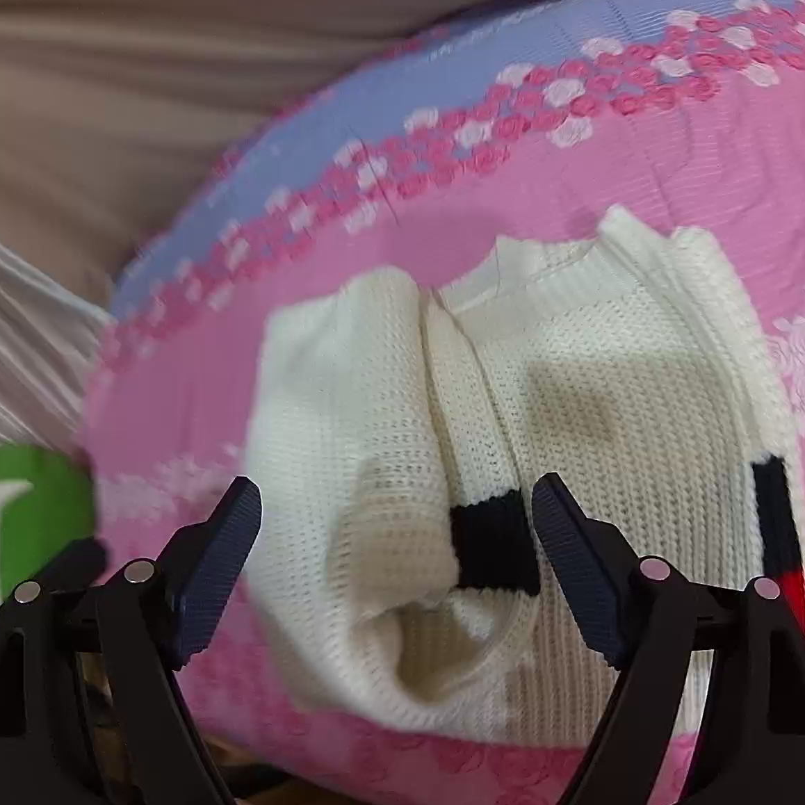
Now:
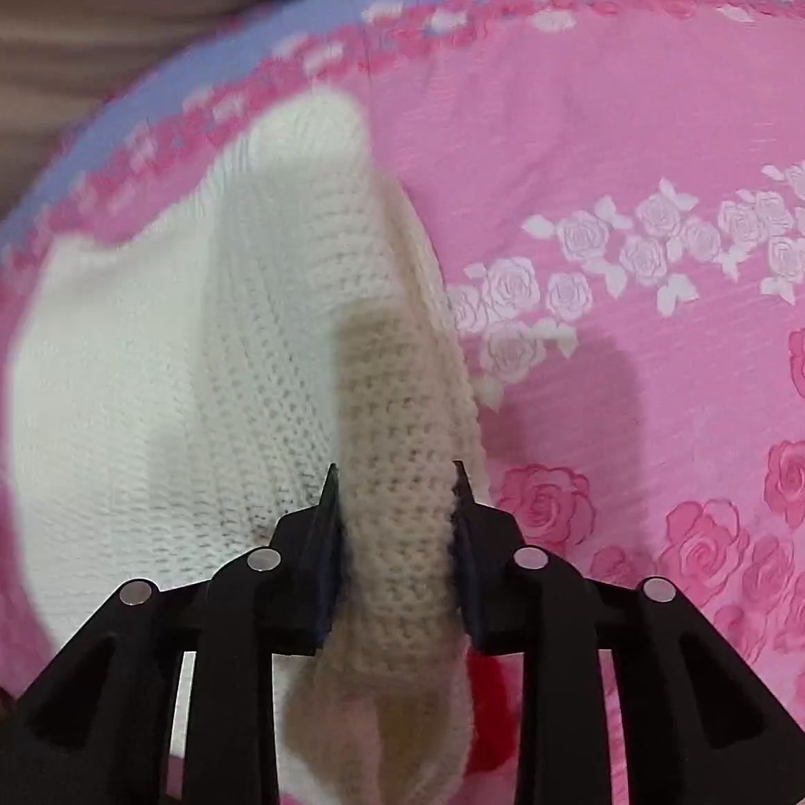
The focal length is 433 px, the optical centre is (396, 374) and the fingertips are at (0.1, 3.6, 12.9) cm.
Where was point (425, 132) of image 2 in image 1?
[707, 190]
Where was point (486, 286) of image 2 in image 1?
[792, 338]
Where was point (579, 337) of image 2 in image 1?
out of view
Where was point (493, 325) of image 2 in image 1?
[798, 370]
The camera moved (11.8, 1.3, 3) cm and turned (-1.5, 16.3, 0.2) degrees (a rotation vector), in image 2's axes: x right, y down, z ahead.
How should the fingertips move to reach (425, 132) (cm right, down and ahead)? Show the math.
In image 1: (707, 190)
Lens distortion: too large to triangulate
Depth by eye ≈ 21.8 cm
Right of the camera ≈ 1.7 cm
Down from the camera ≈ -13.8 cm
Offset = (right, down, depth) − fingertips = (1.7, -13.8, 21.8) − (0.1, 3.6, 12.9) = (1.6, -17.4, 8.9) cm
Would the fingertips close on that exact spot? no
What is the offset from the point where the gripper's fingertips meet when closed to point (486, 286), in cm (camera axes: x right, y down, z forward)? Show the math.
In image 1: (792, 338)
Lens distortion: too large to triangulate
Depth by eye ≈ 17.7 cm
Right of the camera ≈ 3.8 cm
Down from the camera ≈ -3.7 cm
Offset = (right, down, depth) − fingertips = (3.8, -3.7, 17.7) − (0.1, 3.6, 12.9) = (3.7, -7.3, 4.8) cm
Would the fingertips close on that exact spot? no
